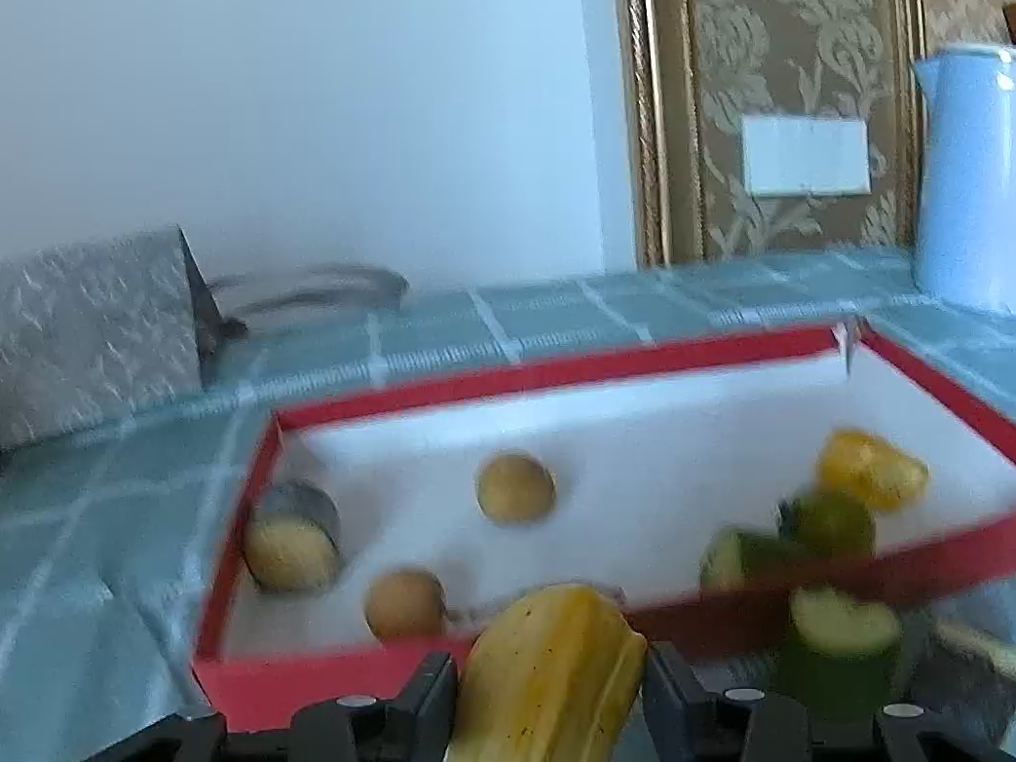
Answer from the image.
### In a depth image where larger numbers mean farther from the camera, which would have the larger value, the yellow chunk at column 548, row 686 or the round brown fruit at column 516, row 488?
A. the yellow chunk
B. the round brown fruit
B. the round brown fruit

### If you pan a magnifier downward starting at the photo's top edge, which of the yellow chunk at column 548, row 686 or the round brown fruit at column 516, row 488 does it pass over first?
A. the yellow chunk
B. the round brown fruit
B. the round brown fruit

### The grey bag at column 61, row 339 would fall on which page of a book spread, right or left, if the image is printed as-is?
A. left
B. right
A. left

